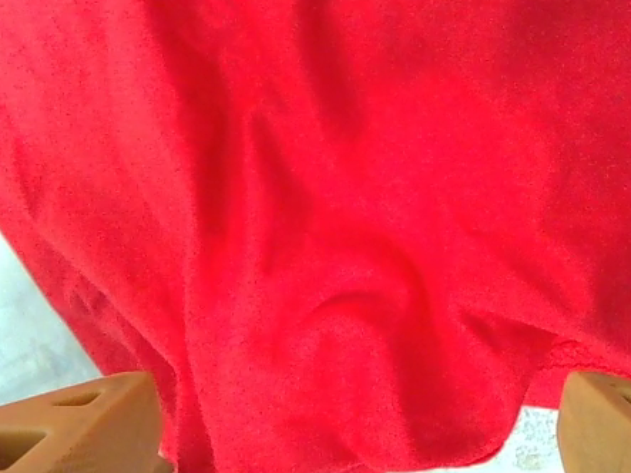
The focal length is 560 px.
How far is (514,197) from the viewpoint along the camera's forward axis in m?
0.12

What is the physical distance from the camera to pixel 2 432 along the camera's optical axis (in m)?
0.08

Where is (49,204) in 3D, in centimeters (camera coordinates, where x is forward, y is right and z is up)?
(28.5, -13.1, 1.6)

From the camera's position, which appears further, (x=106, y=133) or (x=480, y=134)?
(x=106, y=133)

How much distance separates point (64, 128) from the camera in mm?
261

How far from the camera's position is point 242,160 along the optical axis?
16.9cm

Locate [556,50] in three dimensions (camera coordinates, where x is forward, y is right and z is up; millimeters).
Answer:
(106, 48, 37)

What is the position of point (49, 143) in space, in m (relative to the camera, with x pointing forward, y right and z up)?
(0.275, -0.127, 0.045)

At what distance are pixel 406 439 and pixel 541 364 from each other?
0.04 meters

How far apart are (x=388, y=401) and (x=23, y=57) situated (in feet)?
0.76

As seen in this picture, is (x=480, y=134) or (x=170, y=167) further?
(x=170, y=167)

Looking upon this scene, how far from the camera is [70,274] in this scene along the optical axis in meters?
0.31

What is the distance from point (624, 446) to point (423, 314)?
76 mm

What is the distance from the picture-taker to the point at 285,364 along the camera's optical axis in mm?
164

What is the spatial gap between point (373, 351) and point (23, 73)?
22.4cm

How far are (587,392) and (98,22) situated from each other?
20.4 centimetres

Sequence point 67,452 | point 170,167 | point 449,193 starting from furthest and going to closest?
point 170,167 > point 449,193 > point 67,452

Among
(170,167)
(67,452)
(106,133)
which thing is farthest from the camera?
(106,133)

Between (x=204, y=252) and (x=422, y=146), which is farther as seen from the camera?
(x=204, y=252)

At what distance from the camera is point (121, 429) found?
0.09 metres

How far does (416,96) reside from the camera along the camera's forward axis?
0.434 ft

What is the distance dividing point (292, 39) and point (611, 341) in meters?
0.11

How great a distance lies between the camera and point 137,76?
0.561 ft
